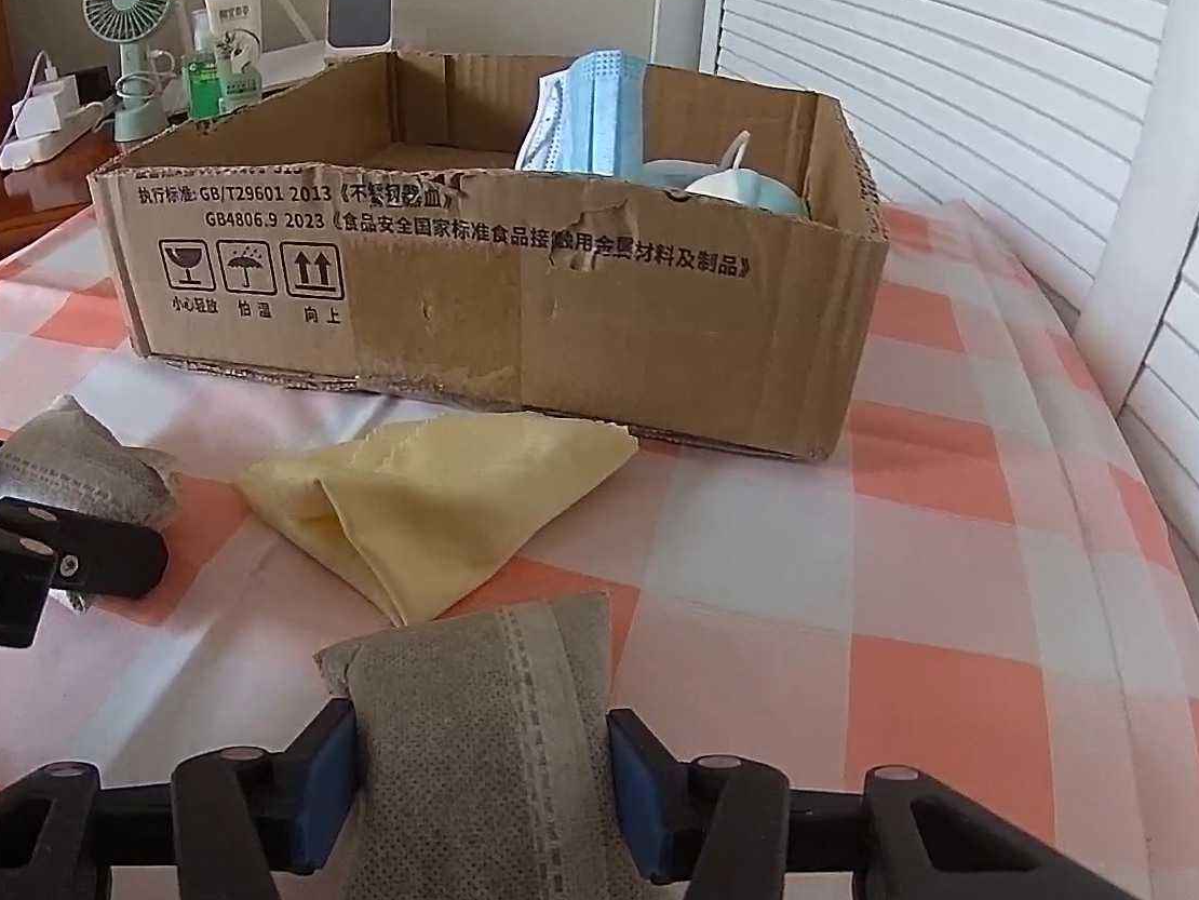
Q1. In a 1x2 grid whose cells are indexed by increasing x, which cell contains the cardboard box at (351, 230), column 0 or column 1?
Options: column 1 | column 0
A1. column 0

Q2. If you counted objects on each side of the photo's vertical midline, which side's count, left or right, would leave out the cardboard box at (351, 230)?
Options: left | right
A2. right

